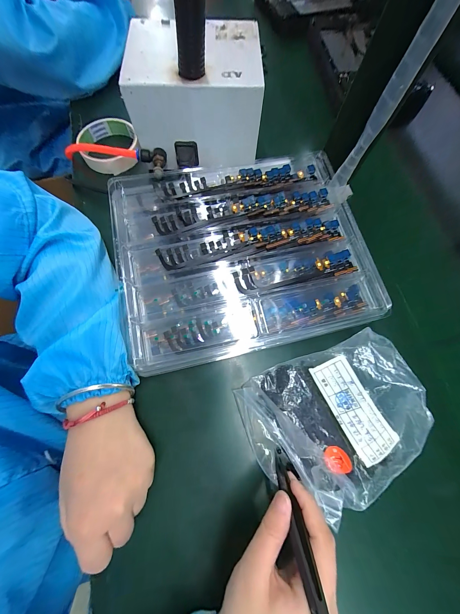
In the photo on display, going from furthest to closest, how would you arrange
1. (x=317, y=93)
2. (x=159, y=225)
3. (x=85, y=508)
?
(x=317, y=93) → (x=159, y=225) → (x=85, y=508)

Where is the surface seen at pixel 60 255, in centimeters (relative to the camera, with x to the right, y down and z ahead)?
(-16.1, -4.9, 21.6)

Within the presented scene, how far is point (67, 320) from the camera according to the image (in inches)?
7.91

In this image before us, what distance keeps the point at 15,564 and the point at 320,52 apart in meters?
0.80

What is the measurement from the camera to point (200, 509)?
8.57 inches

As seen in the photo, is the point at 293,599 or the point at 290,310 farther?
the point at 290,310

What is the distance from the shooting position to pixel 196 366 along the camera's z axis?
0.25 m

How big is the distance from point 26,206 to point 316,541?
0.35m

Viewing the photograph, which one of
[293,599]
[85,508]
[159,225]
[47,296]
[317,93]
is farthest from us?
[317,93]

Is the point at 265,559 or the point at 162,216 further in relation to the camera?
the point at 162,216

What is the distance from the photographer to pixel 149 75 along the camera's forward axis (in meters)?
0.24

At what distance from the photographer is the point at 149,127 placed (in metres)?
0.30

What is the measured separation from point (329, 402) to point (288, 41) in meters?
0.59

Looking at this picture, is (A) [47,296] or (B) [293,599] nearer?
(B) [293,599]

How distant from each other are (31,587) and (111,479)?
0.340 ft

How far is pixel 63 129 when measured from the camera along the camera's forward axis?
473 millimetres

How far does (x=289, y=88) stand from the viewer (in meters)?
0.48

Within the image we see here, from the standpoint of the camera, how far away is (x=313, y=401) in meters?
0.23

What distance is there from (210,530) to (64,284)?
26.6cm

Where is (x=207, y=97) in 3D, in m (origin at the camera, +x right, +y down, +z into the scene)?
(-0.024, -0.225, 0.244)

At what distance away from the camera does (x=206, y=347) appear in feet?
0.81

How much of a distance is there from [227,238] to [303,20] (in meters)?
0.43

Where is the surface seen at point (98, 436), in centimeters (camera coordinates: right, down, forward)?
(-11.1, 10.9, 19.2)
